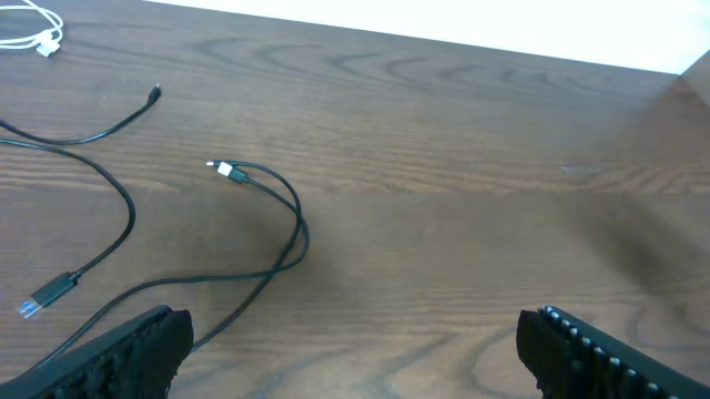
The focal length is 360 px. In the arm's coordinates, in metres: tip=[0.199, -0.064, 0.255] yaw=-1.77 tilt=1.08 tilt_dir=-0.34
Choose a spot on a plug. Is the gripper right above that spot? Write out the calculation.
Plug: at (60, 286)
Where the gripper would land: below the image
Offset right in the image ≈ -0.198 m
Offset up in the image ≈ 0.086 m
Image right, in the arm's axes = (cos(yaw), sin(yaw)) = (cos(-1.77), sin(-1.77)) = (-0.198, -0.980)
Image up, in the arm's axes = (-sin(yaw), cos(yaw)) = (0.980, -0.198)
Move = offset right · image right + offset up · image up = -0.198 · (-0.198, -0.980) + 0.086 · (0.980, -0.198) = (0.123, 0.177) m
Target = tip + move = (0.199, -0.064) + (0.123, 0.177) = (0.322, 0.113) m
Distance to move = √(0.123² + 0.177²) = 0.216 m
Lined up (within 0.02 m)? 0.216 ≥ 0.02, so no
